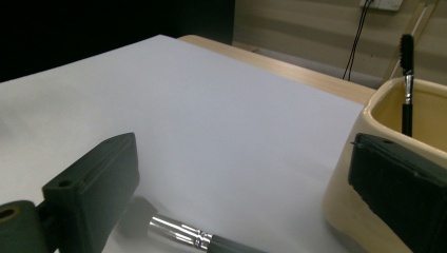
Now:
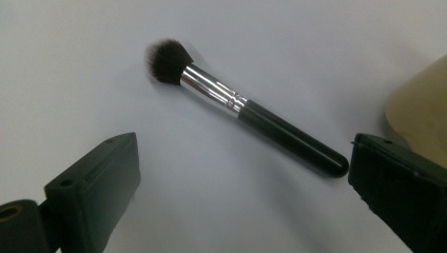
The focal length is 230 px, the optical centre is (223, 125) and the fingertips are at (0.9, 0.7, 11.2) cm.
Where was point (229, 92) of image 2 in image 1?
[194, 232]
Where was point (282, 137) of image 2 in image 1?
out of view
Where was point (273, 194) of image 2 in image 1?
out of view
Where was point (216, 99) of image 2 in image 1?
[183, 242]
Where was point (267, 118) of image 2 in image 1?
[232, 248]
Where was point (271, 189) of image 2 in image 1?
out of view
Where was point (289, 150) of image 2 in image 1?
out of view
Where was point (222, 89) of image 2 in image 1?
[188, 230]
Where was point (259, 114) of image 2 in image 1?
[225, 246]
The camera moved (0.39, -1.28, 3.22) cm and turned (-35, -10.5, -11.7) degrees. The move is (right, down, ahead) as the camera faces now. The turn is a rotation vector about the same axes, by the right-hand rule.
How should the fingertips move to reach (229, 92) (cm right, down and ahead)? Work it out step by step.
In image 1: (194, 232)
Lens distortion: small, but the parallax is too slight for a reliable depth
Estimated depth ≈ 16.0 cm
Right of the camera = (x - centre x) · depth / focal length = (229 - 223) · 16.0 / 230 = 0.4 cm
Down from the camera = (y - centre y) · depth / focal length = (92 - 125) · 16.0 / 230 = -2.3 cm
From the fingertips = (right, down, depth) - fingertips = (0.4, -2.3, 16.0) - (0.9, 0.7, 11.2) = (-0.5, -3.0, 4.8) cm
Between the fingers? no
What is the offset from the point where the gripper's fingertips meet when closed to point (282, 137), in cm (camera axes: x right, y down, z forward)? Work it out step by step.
In image 1: out of view, so can't triangulate
Estimated depth ≈ 15.3 cm
Right of the camera = (x - centre x) · depth / focal length = (282 - 223) · 15.3 / 230 = 3.9 cm
Down from the camera = (y - centre y) · depth / focal length = (137 - 125) · 15.3 / 230 = 0.8 cm
From the fingertips = (right, down, depth) - fingertips = (3.9, 0.8, 15.3) - (0.9, 0.7, 11.2) = (3.0, 0.1, 4.1) cm
Between the fingers? no
